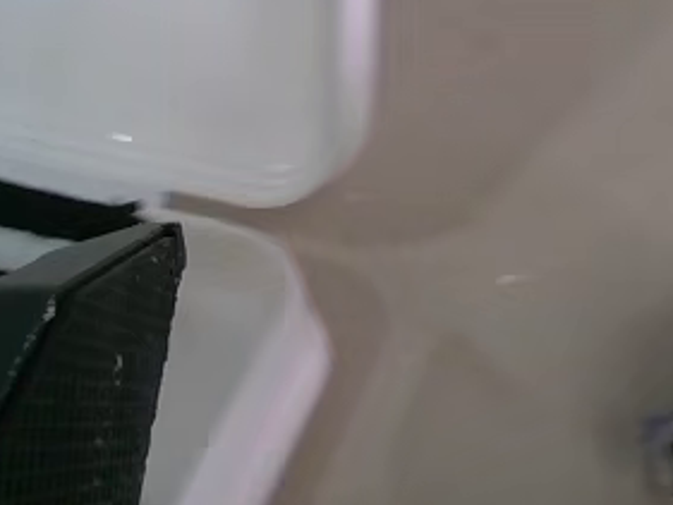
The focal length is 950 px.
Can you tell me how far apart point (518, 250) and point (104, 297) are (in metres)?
0.113

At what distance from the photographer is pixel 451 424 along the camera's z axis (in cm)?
16.0

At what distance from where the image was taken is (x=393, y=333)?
0.175 m

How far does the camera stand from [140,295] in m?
0.094

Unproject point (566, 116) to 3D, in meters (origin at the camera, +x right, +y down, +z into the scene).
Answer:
(0.051, -0.030, 0.204)

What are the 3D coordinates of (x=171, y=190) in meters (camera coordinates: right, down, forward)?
(-0.027, -0.011, 0.160)

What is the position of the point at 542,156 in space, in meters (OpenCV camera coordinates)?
(0.044, -0.020, 0.197)

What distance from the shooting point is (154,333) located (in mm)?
98

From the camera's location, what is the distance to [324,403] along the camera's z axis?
0.168 meters

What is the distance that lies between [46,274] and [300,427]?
0.087 m

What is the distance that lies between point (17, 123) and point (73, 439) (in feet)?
0.338

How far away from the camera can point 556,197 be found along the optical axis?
18.9 cm

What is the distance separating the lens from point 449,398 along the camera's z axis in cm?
16.3

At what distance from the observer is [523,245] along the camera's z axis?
18.2cm

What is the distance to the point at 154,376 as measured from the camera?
0.099 m
